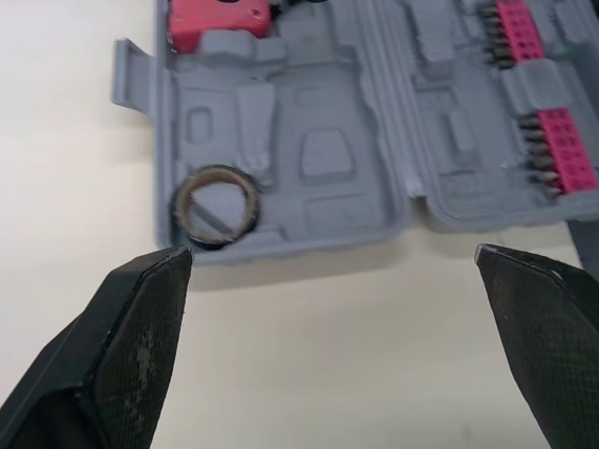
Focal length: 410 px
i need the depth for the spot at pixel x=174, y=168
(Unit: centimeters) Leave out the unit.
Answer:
21.4
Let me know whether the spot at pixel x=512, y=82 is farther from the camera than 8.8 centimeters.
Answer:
yep
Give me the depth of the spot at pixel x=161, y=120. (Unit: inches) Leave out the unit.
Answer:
8.6
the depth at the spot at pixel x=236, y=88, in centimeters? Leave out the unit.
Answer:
22.8
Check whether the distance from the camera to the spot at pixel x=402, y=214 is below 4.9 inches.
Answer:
nope
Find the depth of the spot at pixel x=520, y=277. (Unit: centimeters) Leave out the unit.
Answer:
8.3
